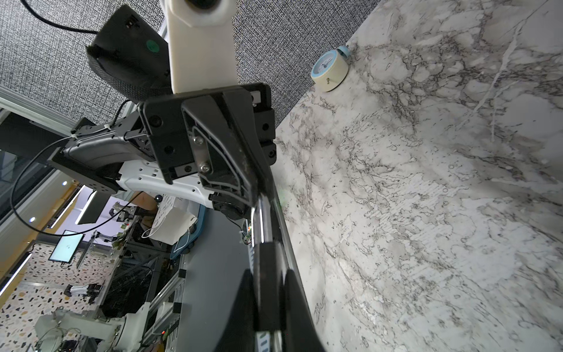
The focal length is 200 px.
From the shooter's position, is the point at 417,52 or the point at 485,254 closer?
the point at 485,254

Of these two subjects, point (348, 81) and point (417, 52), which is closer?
point (417, 52)

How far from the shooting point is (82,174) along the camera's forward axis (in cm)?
34.3

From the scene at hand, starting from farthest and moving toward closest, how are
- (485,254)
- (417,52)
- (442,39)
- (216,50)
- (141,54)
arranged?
1. (417,52)
2. (442,39)
3. (485,254)
4. (141,54)
5. (216,50)

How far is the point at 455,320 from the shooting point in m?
0.198

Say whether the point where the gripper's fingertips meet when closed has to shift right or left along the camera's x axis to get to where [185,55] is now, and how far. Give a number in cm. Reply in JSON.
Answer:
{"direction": "left", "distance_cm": 5.7}

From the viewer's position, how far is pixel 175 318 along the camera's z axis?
651 mm

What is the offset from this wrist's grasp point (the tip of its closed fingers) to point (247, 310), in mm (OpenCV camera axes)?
(-8, -5, -27)

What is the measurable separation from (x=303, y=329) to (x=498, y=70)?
38.6cm

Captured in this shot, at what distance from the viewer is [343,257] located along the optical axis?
31.2 cm

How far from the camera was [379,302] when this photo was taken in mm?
251

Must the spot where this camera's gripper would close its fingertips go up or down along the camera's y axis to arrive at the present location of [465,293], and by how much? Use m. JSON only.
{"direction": "down", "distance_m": 0.069}

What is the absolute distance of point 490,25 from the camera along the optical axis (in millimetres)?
288

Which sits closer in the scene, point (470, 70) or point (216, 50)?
point (216, 50)

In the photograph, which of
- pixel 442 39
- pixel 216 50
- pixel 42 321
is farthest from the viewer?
pixel 42 321

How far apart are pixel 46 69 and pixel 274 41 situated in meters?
0.616

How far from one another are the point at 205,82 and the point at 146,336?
950mm

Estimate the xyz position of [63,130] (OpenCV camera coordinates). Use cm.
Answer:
(-62.0, -10.6, 58.0)

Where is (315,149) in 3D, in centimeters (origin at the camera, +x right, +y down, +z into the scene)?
(10.1, -4.4, 47.1)

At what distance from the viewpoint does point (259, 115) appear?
17.3 cm

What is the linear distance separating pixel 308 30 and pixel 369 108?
0.348 meters

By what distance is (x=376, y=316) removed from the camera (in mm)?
248

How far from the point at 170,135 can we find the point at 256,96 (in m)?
0.076

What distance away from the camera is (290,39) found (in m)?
0.592

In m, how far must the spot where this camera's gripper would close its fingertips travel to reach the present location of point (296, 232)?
0.325

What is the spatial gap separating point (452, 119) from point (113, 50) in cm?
40.2

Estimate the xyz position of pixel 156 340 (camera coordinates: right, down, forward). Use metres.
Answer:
(-0.431, 0.595, 0.725)
